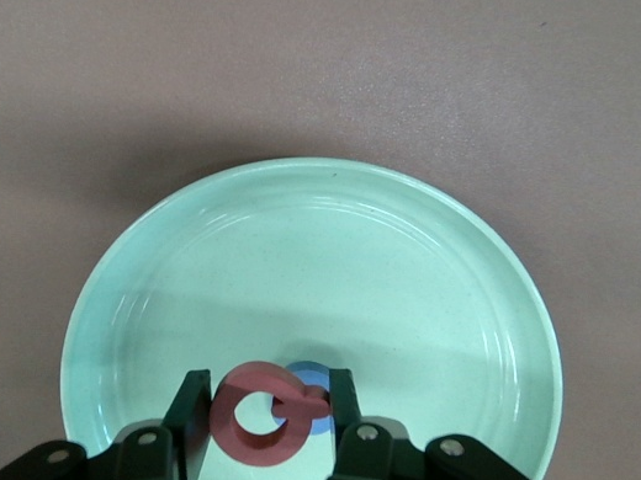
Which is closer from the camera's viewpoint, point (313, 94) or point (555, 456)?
point (313, 94)

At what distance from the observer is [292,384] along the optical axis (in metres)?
0.147

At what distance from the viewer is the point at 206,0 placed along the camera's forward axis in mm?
182

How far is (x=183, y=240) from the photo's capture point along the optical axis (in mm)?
193

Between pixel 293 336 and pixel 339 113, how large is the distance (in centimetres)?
9.6

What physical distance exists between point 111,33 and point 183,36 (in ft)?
0.095

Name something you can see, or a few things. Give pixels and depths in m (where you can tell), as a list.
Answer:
- mint green plate [311, 232]: 0.197 m
- red letter [263, 412]

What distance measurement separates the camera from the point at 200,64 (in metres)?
0.187

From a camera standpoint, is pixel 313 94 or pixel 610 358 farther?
pixel 610 358

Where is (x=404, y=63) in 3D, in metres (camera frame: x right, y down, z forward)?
(0.034, -0.071, 0.189)

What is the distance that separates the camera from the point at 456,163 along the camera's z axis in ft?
0.647

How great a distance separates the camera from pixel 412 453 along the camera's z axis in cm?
11.8

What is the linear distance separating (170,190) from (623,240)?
0.628 ft

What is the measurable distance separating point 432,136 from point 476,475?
131 mm

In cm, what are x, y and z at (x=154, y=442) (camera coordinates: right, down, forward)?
(-4.0, 4.9, 11.4)

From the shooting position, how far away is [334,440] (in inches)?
5.06

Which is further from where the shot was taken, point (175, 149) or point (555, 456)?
point (555, 456)

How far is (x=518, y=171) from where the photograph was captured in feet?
0.651
